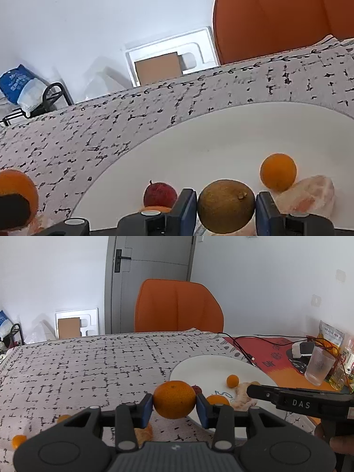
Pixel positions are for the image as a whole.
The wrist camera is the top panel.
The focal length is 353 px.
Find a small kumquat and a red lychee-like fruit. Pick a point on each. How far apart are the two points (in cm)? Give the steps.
Small kumquat: pixel (278, 171), depth ≈ 22.6 cm
Red lychee-like fruit: pixel (160, 194), depth ≈ 24.0 cm
Offset in the image plane ≈ 8.3 cm
Depth offset = 24.0 - 22.6 = 1.4 cm
Distance = √(offset in the image plane² + depth offset²) = √(8.3² + 1.4²) = 8.4 cm
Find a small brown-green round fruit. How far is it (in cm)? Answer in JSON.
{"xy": [227, 206], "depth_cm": 12.8}
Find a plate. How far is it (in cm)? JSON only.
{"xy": [219, 132], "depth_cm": 28.0}
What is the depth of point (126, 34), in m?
1.745
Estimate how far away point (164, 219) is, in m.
0.102
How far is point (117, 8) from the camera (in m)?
1.685
